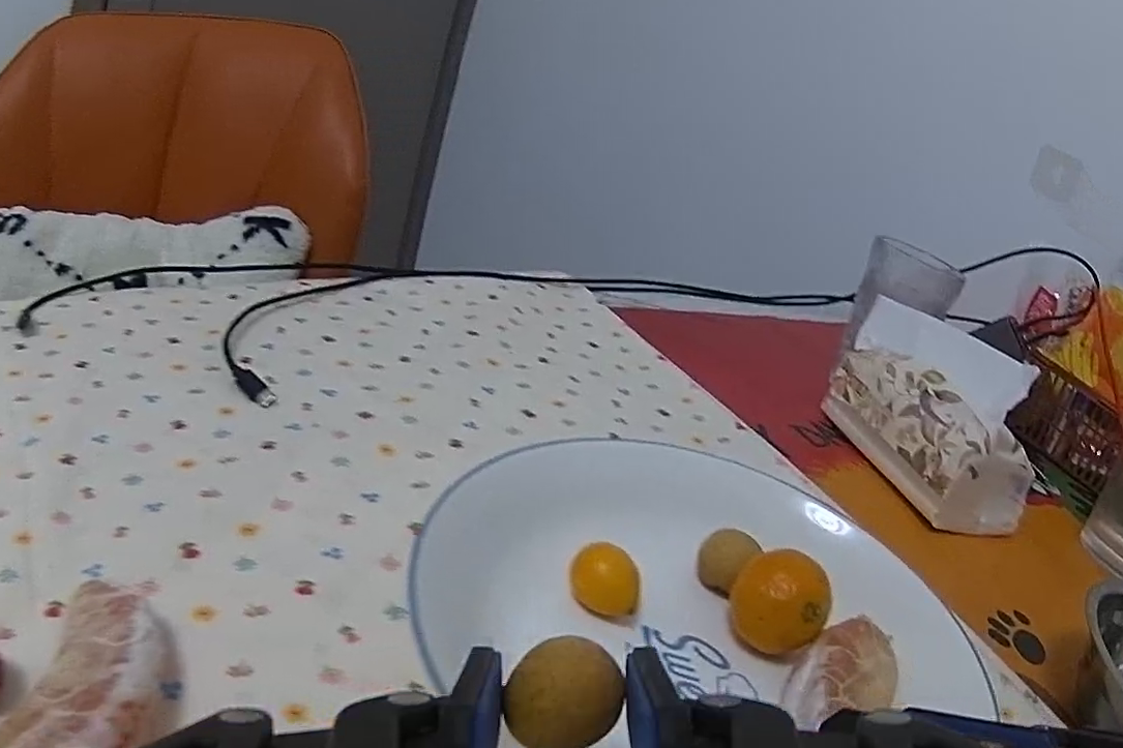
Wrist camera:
**Question:** Moving the small orange fruit at (780, 593) horizontally to reach the white plate at (499, 541): right or left?
**Answer:** Left.

**Question:** Is the small orange fruit at (780, 593) too wide to fit between gripper fingers that open to 2.7 cm?
**Answer:** Yes.

**Question:** right or left: where does the small yellow-green round fruit at (562, 699) have to go to get to the small orange fruit at (780, 593)?
**Answer:** Right.

**Question:** Does moving the small orange fruit at (780, 593) to where the small yellow-green round fruit at (562, 699) is mean moving it farther from the camera or closer to the camera?
**Answer:** Closer.

**Question:** From the camera's point of view, does the white plate at (499, 541) need to move closer or farther to get to the small yellow-green round fruit at (562, 699)?
**Answer:** Closer.

**Question:** With the small yellow-green round fruit at (562, 699) as the fixed target, is the white plate at (499, 541) moved down or up in the image?
**Answer:** Down.

